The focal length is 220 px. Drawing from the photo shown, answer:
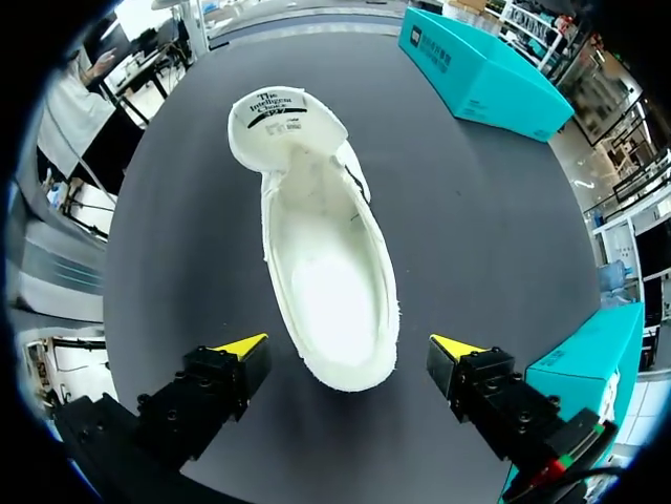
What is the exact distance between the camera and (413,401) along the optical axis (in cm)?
19.4

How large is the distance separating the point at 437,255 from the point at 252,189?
0.764 feet

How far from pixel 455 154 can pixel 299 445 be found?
0.43 m

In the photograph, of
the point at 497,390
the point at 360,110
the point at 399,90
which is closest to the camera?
the point at 497,390

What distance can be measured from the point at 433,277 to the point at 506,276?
0.367 ft

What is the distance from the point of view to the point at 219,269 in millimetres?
217

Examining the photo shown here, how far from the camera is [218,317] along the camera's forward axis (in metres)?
0.20

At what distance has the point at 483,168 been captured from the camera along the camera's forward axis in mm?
272

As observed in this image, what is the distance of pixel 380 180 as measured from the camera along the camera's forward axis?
25.3cm

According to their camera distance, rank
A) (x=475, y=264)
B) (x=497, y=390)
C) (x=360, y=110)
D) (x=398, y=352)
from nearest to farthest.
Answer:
(x=497, y=390), (x=398, y=352), (x=475, y=264), (x=360, y=110)

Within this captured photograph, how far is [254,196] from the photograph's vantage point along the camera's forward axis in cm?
24.0

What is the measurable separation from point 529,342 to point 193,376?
0.35 m

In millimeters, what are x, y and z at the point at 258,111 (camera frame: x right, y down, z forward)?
(-47, -75, 88)

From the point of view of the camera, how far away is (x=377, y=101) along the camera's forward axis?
0.30 metres

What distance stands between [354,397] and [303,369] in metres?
0.06

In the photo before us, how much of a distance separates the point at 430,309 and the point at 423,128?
263 mm

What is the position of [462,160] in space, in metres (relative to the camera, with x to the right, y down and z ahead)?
(0.167, -0.146, 0.273)

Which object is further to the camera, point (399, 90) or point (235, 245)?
point (399, 90)

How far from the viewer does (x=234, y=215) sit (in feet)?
0.77

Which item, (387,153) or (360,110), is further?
(360,110)

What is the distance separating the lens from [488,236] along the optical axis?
243 millimetres

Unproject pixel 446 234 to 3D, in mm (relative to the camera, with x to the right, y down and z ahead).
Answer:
(112, -28, 240)

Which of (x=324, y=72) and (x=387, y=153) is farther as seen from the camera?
(x=324, y=72)
